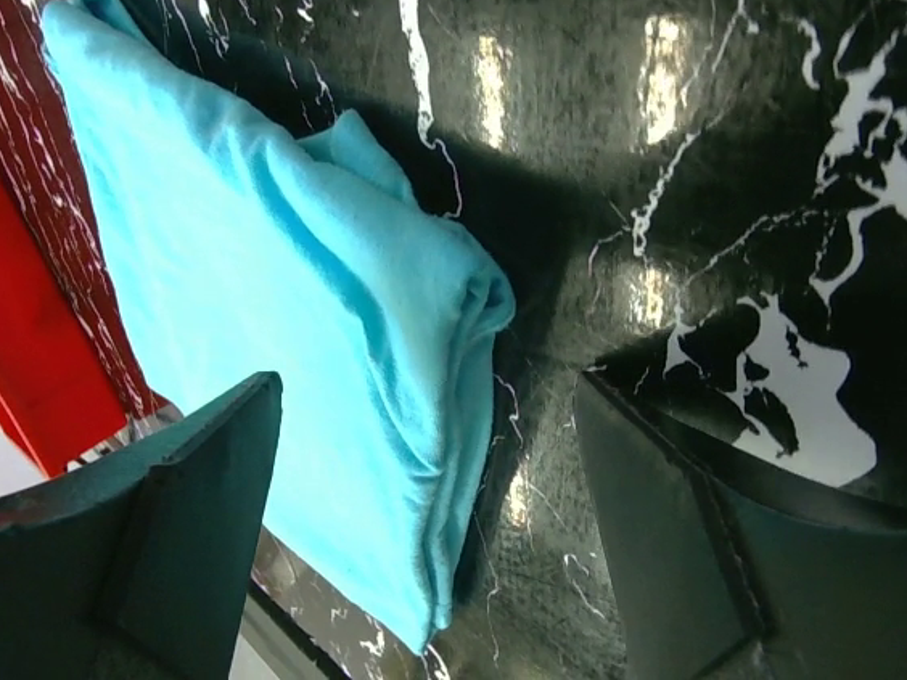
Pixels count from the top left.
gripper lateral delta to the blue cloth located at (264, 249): 4.7 cm to the left
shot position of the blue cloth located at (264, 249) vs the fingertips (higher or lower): higher
